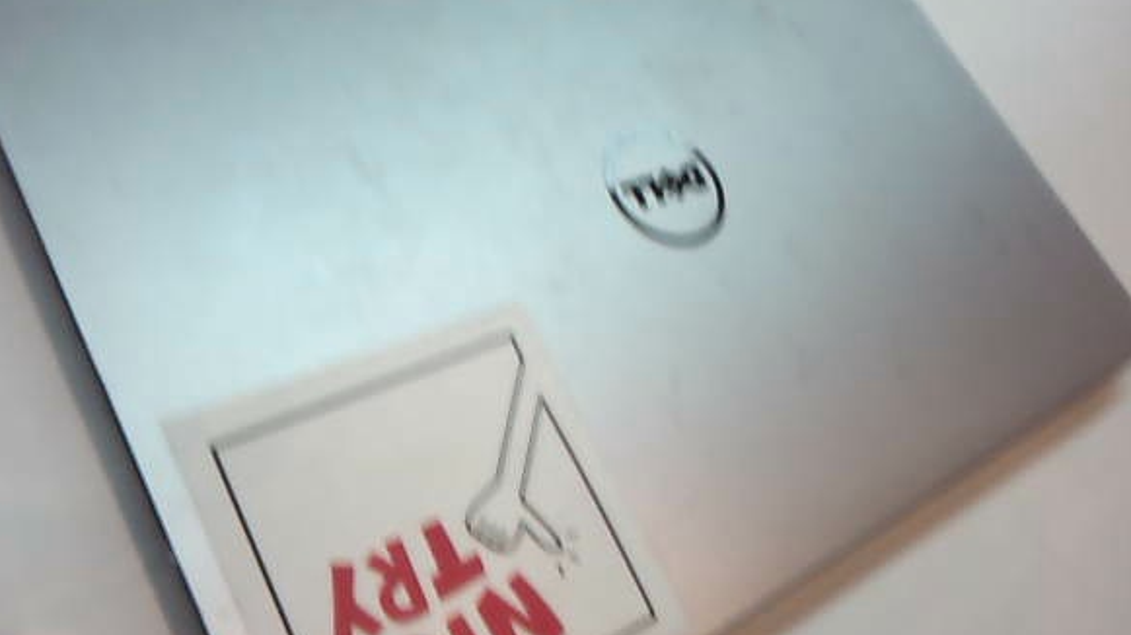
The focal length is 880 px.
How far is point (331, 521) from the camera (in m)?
0.191
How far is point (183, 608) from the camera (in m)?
0.193
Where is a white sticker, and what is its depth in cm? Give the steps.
Location: (411, 521)
Edge pixels: (246, 620), (589, 452)
Apparent span = sqrt((589 - 246)^2 + (620 - 452)^2) = 382 px
Physical span: about 8.6 cm
Depth = focal length * physical span / apparent span = 880 * 8.6 / 382 = 19.8 cm
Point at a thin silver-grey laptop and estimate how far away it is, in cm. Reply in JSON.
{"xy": [540, 265], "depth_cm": 23.7}
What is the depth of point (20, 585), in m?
0.184
